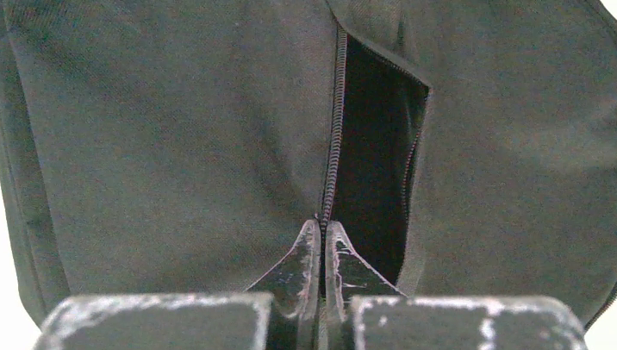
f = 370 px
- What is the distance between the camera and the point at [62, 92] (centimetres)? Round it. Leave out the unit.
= 22
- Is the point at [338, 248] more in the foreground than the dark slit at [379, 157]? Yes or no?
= yes
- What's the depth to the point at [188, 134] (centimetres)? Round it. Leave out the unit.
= 23
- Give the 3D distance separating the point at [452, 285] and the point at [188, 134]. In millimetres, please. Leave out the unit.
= 210
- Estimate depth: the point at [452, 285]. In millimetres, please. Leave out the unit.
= 262
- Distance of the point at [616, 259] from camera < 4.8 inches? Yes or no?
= no
